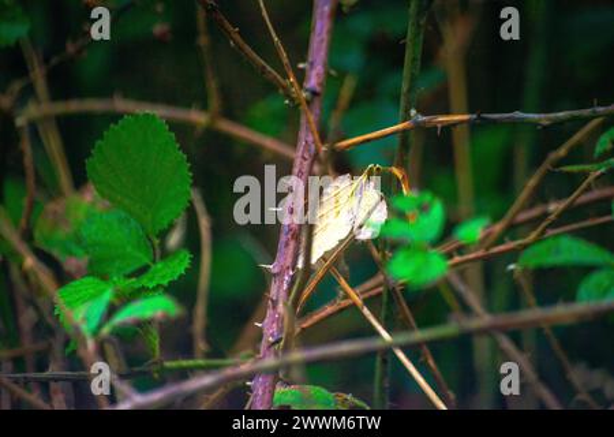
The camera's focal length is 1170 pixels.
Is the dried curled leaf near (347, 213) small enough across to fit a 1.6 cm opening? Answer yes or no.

No.

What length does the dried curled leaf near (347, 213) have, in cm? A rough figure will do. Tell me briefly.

Approximately 5 cm.

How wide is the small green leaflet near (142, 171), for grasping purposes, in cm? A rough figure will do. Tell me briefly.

It measures about 5 cm.

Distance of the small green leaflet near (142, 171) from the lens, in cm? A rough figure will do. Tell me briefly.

I'd say 59 cm.

